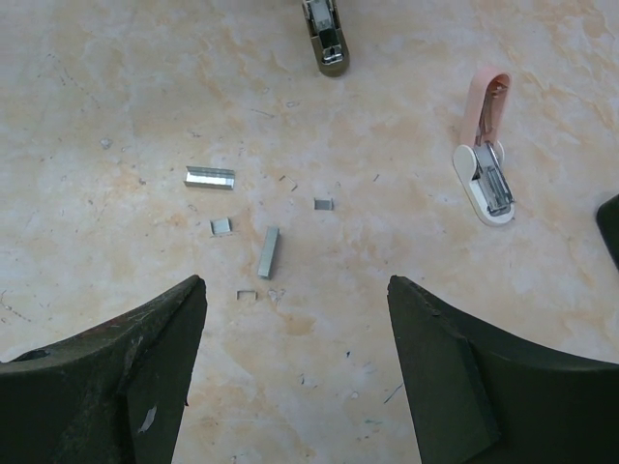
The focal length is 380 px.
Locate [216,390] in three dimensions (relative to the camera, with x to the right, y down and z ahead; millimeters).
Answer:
(-59, 97, 237)

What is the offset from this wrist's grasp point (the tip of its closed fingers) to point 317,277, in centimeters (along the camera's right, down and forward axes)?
(0.9, 1.0, 11.6)

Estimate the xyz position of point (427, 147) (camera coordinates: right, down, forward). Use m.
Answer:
(0.096, -0.071, 0.305)

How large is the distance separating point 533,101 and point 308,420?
0.320m

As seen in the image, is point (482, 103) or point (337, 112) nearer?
point (482, 103)

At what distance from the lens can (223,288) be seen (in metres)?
0.257

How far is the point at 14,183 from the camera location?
268 millimetres

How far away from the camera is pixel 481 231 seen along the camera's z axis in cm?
28.6

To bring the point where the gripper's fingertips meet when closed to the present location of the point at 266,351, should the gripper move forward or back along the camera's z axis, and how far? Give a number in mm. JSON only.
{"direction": "forward", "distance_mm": 98}

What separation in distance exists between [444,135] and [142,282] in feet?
0.842

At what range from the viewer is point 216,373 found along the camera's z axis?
0.240 meters

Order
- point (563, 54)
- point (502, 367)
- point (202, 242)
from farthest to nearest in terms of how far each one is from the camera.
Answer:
point (563, 54) → point (202, 242) → point (502, 367)

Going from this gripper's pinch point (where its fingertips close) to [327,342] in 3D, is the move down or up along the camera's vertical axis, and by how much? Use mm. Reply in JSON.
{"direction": "down", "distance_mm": 51}

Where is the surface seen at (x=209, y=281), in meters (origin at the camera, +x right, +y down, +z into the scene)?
(-0.068, 0.032, 0.258)

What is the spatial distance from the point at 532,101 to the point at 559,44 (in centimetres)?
7.6

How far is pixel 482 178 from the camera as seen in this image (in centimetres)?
28.5

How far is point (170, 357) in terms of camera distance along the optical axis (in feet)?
0.358

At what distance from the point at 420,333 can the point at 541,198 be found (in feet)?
0.811

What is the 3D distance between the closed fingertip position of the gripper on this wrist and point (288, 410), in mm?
126

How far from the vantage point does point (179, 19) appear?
1.065 ft

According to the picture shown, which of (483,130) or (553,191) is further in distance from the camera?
(553,191)

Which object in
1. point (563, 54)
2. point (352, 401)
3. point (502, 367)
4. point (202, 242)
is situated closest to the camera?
point (502, 367)

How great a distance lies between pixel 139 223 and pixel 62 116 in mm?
110

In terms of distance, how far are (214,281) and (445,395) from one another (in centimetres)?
19.1

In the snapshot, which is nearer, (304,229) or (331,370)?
(331,370)

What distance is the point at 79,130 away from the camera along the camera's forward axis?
0.285 metres

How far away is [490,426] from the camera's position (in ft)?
0.236
